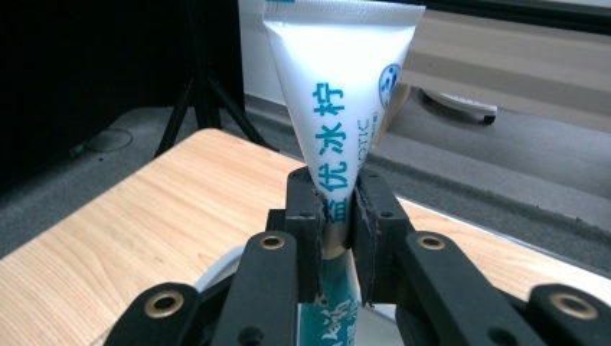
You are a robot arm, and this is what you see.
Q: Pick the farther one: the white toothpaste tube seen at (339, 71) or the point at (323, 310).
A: The point at (323, 310) sits farther back.
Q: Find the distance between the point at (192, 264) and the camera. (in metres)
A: About 0.310 m.
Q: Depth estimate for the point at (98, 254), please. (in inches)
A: 12.4 in, roughly.
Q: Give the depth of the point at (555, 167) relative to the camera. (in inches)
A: Approximately 55.4 in.
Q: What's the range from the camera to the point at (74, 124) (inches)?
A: I'd estimate 48.9 in.
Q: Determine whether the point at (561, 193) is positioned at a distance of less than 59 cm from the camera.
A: no
